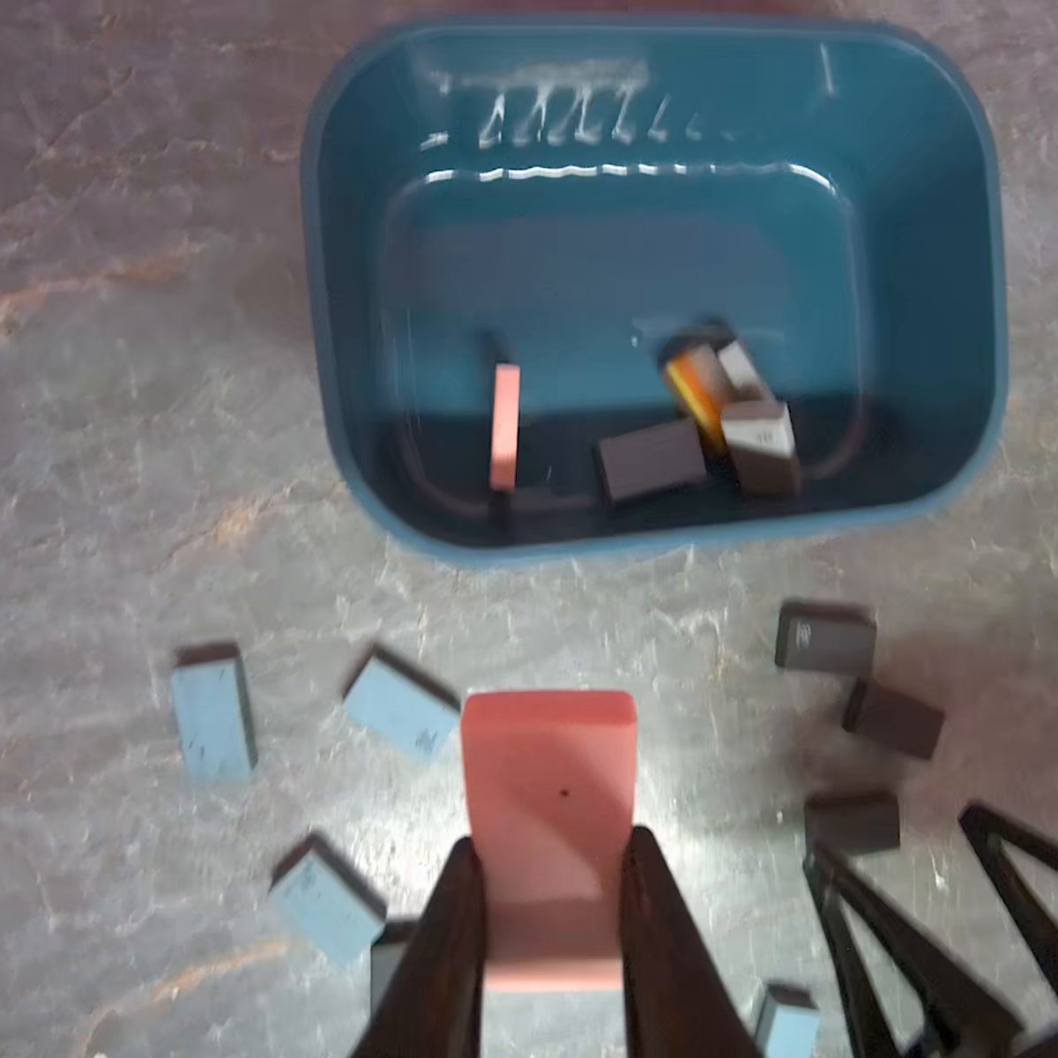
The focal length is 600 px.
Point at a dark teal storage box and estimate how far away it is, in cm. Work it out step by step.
Position in the image: (334, 274)
Edges: (310, 305), (1002, 247)
Apparent span = √((1002 - 310)² + (305 - 247)²) = 694 px
True span ≈ 24.5 cm
Distance = focal length · true span / apparent span = 600 · 24.5 / 694 = 21.2 cm
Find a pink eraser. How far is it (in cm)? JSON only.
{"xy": [546, 778], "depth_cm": 8.6}
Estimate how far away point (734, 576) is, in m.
0.278
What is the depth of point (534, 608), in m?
0.264
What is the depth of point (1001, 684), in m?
0.302
